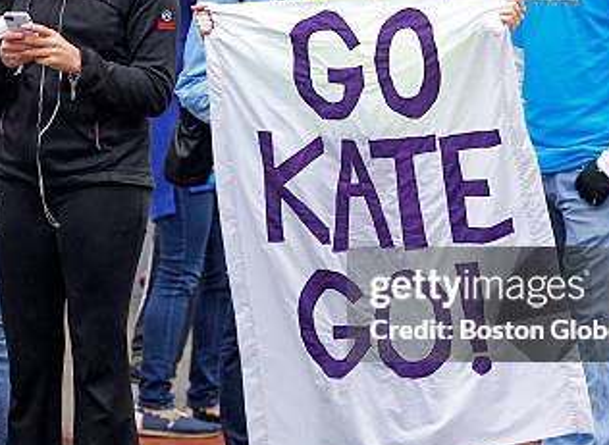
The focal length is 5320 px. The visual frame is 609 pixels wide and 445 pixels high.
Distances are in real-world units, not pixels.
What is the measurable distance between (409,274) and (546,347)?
51cm

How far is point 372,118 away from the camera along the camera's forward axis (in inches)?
597

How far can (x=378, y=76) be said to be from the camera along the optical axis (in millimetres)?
15133

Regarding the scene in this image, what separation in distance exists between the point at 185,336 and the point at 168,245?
1581 mm

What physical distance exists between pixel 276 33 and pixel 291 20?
70 millimetres

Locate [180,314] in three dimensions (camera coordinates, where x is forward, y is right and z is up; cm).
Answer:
(2014, -47, -35)

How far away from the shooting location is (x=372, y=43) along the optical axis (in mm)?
15084

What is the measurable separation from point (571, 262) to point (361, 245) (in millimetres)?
1340

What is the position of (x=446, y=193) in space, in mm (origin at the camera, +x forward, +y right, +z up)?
(15147, 403, 82)

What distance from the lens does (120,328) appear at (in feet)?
47.2

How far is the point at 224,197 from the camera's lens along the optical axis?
15436 mm

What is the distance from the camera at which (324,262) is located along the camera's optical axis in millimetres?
15270

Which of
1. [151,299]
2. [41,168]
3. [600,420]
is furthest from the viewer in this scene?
[151,299]

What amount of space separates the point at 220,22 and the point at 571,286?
1541 millimetres

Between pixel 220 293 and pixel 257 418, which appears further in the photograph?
pixel 220 293

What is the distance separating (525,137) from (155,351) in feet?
17.1

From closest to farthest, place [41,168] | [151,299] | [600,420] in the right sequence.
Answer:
[41,168]
[600,420]
[151,299]

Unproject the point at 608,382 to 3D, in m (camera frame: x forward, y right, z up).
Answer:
(16.75, 0.95, -0.50)

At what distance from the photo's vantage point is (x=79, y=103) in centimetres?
1413

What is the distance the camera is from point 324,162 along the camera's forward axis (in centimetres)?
1526

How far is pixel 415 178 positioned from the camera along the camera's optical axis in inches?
596

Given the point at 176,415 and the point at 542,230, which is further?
the point at 176,415

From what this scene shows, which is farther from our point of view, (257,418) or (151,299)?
(151,299)
